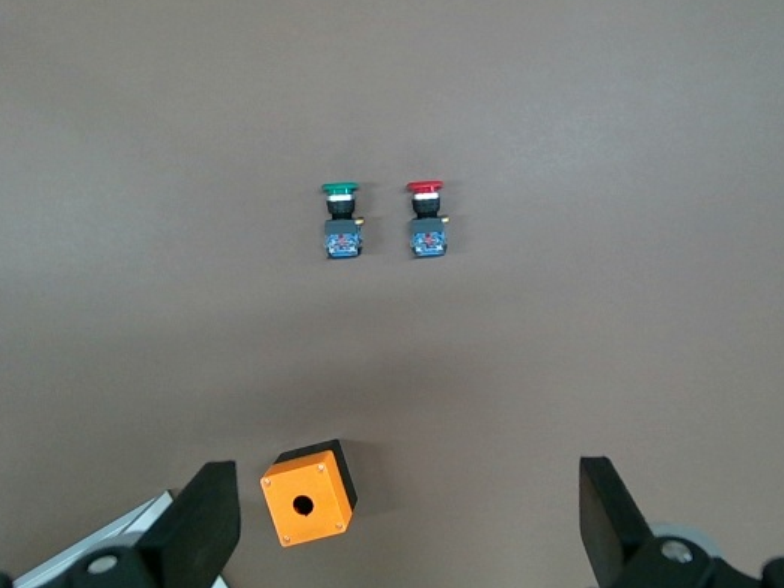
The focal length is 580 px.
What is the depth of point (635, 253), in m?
0.62
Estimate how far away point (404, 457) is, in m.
0.65
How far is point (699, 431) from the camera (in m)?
0.63
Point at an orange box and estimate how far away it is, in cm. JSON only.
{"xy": [310, 491], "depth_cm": 59.6}
